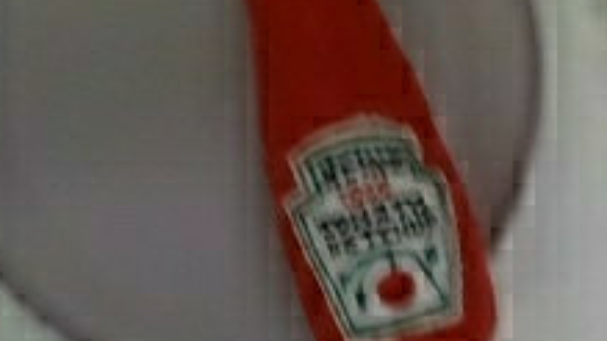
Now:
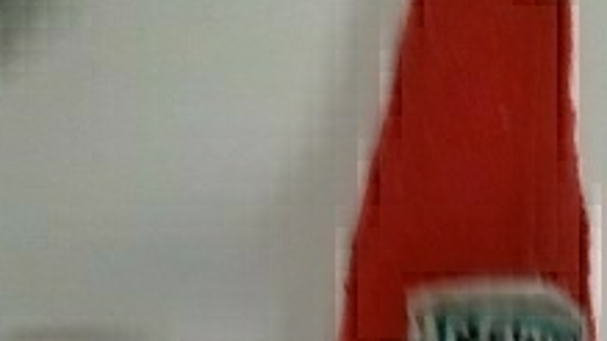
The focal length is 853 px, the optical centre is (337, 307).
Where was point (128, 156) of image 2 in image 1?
out of view
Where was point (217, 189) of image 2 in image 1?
out of view
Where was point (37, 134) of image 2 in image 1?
out of view
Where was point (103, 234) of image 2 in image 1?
out of view
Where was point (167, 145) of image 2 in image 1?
out of view
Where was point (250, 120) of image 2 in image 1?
out of view
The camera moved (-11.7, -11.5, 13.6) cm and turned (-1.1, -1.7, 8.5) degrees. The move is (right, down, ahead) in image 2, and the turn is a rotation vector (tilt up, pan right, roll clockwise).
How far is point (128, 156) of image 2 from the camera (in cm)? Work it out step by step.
Match in image 1: out of view, so can't triangulate
Depth by eye ~ 23.8 cm
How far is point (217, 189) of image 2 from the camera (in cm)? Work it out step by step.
Match in image 1: out of view, so can't triangulate
Depth by eye ~ 23.8 cm
